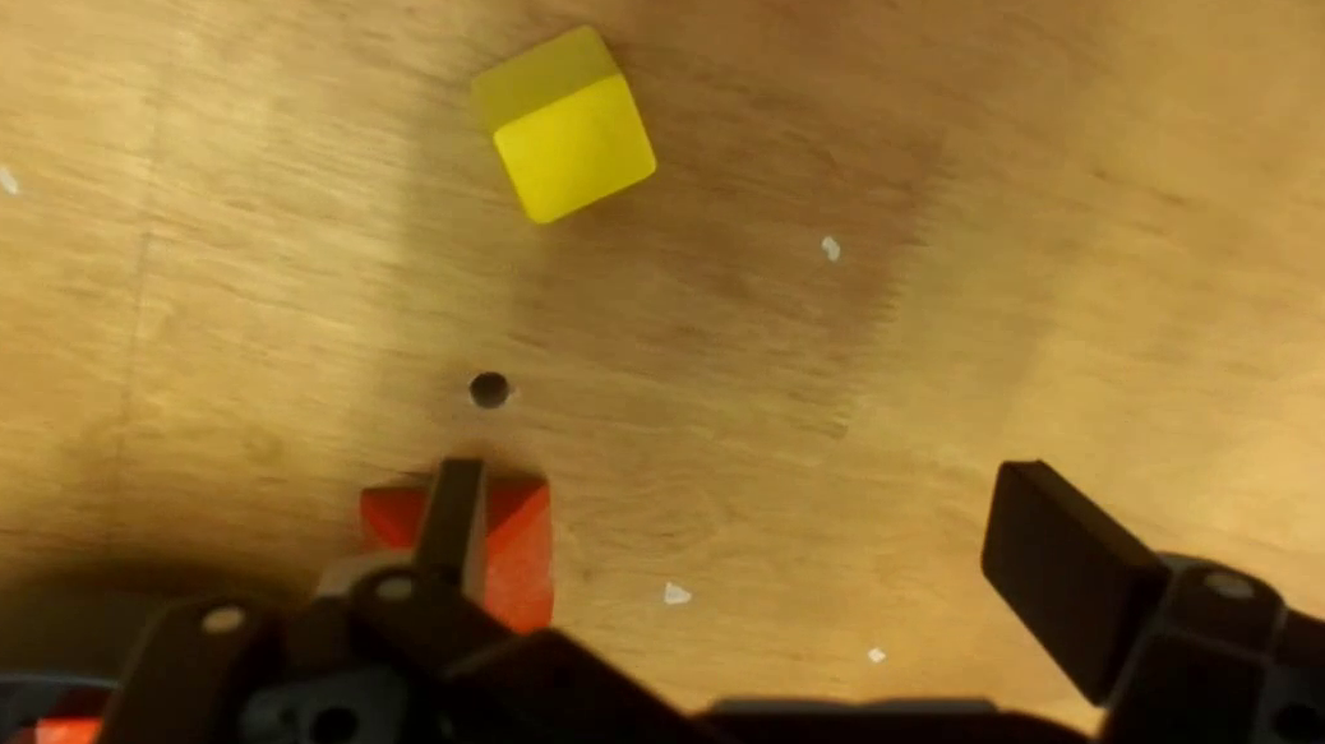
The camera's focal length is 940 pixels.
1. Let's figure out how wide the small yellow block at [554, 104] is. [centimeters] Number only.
2.7
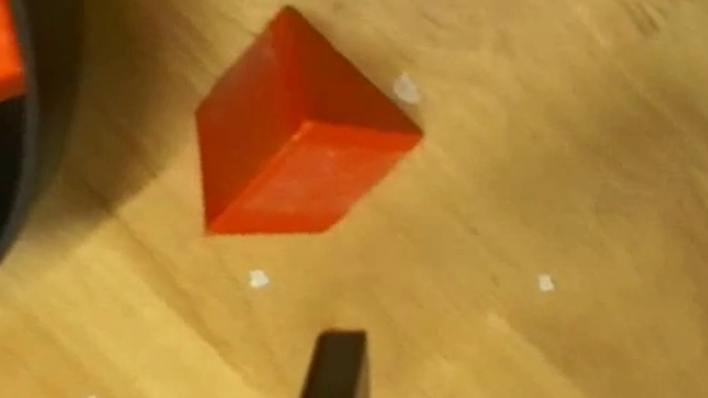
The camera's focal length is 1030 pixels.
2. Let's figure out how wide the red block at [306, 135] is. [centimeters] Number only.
5.3
